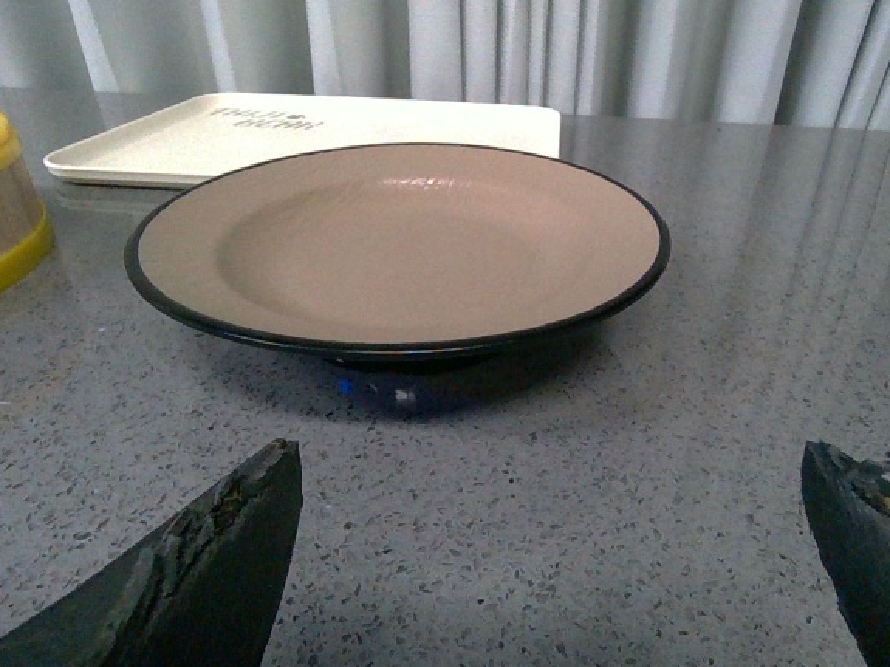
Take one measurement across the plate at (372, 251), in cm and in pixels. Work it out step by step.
Actual span ≈ 20.6 cm
Opposite edges: (126, 252), (669, 252)
Span in pixels = 669 - 126 = 543 px
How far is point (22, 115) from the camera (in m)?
0.651
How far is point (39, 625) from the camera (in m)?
0.061
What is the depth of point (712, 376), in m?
0.255
